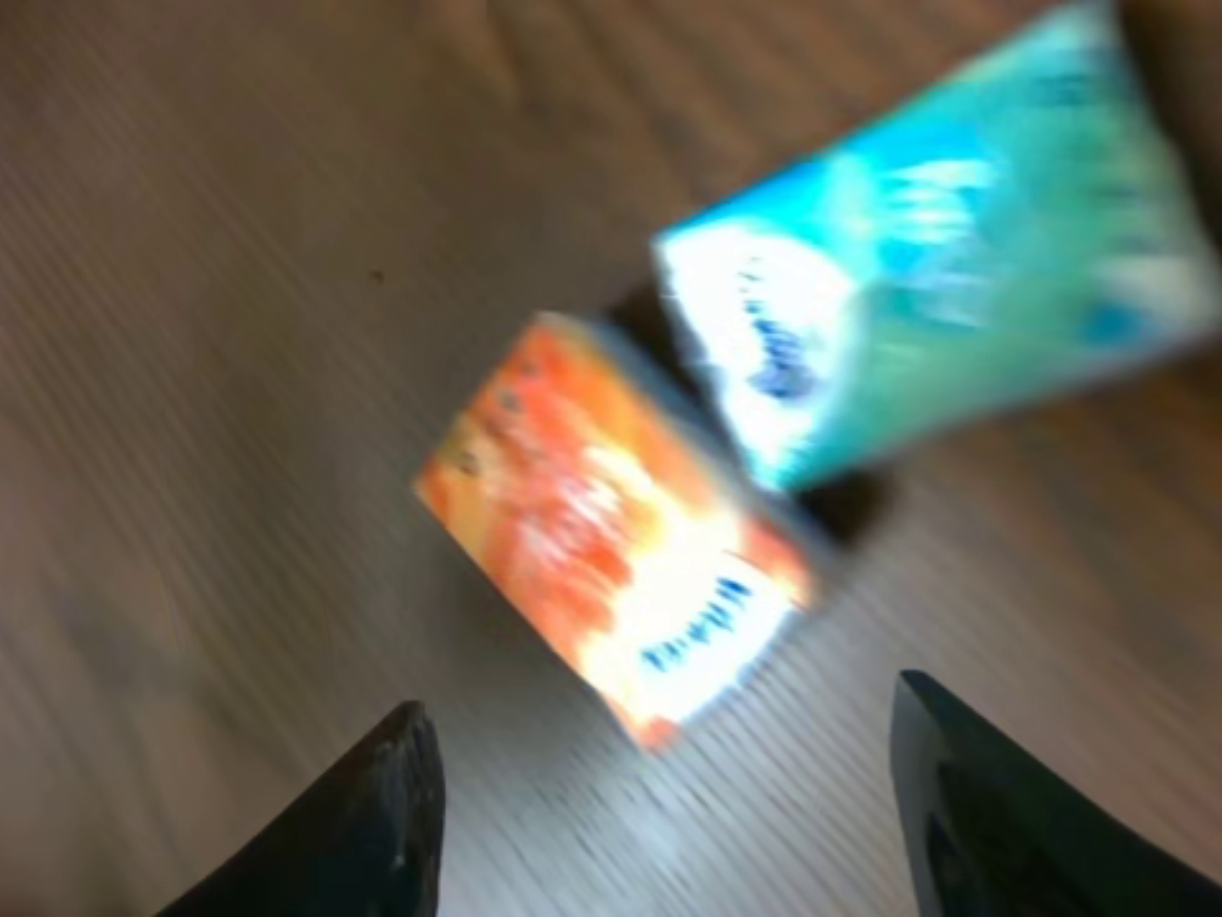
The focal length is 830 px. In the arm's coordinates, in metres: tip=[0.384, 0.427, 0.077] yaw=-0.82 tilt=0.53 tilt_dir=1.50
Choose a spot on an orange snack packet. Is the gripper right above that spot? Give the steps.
Orange snack packet: at (630, 546)
Where the gripper would land: (751, 647)
Offset right in the picture ≈ -0.023 m
Offset up in the picture ≈ 0.016 m
Picture right, in the arm's axes = (cos(yaw), sin(yaw)) = (cos(-0.82), sin(-0.82)) = (0.682, -0.731)
Picture up, in the arm's axes = (-sin(yaw), cos(yaw)) = (0.731, 0.682)
Move = offset right · picture right + offset up · picture up = -0.023 · (0.682, -0.731) + 0.016 · (0.731, 0.682) = (-0.004, 0.028) m
New position = tip + move = (0.384, 0.427) + (-0.004, 0.028) = (0.380, 0.455) m
Distance to move = √((-0.004)² + 0.028²) = 0.028 m
Lined up (within 0.02 m)? 0.028 ≥ 0.02, so no
